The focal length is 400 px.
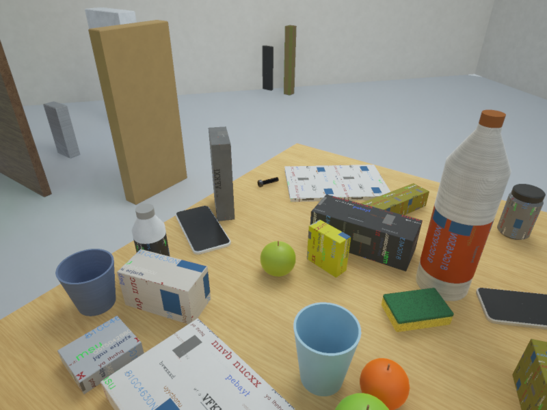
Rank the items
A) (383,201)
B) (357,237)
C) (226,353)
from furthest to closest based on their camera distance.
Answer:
(383,201), (357,237), (226,353)

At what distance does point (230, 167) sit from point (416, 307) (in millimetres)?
431

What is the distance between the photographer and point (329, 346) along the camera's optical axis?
0.554 m

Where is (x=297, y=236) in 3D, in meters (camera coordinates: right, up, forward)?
(0.049, -0.066, 0.820)

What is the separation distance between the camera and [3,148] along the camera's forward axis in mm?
2195

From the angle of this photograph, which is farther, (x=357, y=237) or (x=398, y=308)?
(x=357, y=237)

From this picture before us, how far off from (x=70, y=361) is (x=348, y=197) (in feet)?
2.126

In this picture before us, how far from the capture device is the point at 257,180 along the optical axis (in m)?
1.029

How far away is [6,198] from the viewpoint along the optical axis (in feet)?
7.044

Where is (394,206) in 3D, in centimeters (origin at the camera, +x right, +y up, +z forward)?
(25.9, -0.4, 85.2)

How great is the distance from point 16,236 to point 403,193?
1.784 metres

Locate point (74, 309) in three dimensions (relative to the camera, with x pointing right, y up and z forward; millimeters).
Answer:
(-324, -170, 648)

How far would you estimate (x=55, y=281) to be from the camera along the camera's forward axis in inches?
63.10

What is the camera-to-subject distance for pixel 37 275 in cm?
163.3

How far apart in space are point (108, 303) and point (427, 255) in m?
0.527

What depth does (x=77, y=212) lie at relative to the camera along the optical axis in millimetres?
2031

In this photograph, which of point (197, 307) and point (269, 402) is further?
point (197, 307)

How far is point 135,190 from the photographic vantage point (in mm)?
2059

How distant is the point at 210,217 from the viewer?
34.01 inches

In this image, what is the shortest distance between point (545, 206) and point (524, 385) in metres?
1.978

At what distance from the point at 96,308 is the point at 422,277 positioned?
54.0cm

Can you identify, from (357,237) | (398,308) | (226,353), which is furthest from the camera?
(357,237)

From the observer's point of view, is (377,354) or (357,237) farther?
(357,237)
